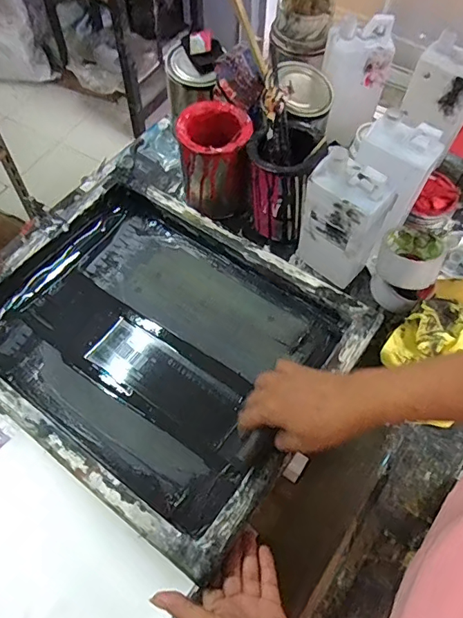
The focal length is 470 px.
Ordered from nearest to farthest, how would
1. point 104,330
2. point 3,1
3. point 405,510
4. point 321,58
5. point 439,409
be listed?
point 439,409, point 405,510, point 104,330, point 321,58, point 3,1

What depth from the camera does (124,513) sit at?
0.521 metres

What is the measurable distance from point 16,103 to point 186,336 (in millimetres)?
2006

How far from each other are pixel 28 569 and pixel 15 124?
6.909ft

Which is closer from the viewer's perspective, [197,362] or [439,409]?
[439,409]

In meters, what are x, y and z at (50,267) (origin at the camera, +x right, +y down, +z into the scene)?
(-0.286, -0.066, 0.736)

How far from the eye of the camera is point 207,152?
0.662 meters

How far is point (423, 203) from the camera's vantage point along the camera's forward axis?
734 mm

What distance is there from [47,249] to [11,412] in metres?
0.267

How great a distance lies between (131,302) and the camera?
0.705 meters

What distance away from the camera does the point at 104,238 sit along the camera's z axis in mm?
780

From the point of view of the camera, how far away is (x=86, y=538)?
1.855 feet

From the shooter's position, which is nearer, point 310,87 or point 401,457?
point 401,457

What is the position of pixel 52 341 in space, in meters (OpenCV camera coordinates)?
(-0.259, 0.048, 0.675)

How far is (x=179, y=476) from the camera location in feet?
1.883

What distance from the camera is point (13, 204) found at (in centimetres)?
193.9

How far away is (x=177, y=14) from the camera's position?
228.3 centimetres

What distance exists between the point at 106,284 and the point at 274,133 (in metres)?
0.338

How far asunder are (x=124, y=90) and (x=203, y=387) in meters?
1.680

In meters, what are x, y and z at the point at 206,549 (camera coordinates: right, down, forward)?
(-0.026, 0.258, 0.501)

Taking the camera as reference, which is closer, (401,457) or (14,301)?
(401,457)

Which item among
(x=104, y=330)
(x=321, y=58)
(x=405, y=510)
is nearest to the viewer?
(x=405, y=510)

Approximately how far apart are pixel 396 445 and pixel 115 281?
0.474 m
